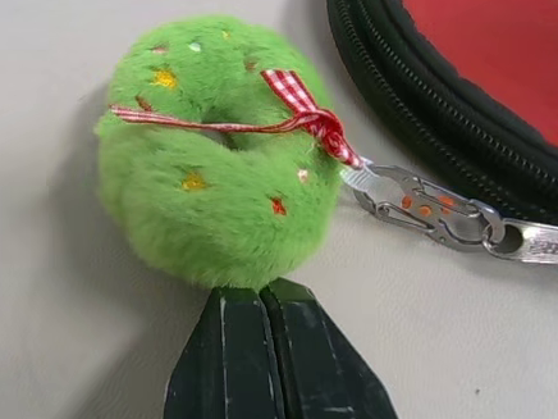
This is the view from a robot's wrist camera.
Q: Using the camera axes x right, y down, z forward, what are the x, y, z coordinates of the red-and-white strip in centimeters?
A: (1.9, -2.6, 9.9)
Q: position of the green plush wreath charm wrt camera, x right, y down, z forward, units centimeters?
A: (0.3, -0.7, 8.8)
